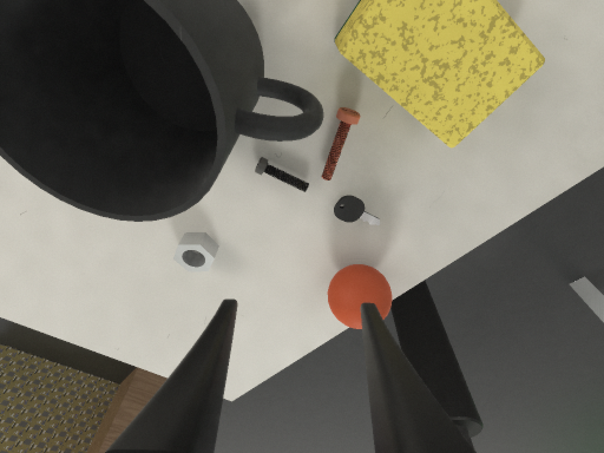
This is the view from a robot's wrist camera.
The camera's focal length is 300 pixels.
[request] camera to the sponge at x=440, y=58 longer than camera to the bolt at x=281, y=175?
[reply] No
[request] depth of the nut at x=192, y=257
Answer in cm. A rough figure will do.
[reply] Approximately 28 centimetres.
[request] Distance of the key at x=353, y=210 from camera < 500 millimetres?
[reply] Yes
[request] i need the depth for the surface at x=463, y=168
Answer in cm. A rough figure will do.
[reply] 23 centimetres.
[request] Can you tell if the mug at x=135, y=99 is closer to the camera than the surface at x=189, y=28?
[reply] No
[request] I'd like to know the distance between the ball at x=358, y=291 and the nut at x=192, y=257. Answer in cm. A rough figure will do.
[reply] They're about 15 centimetres apart.
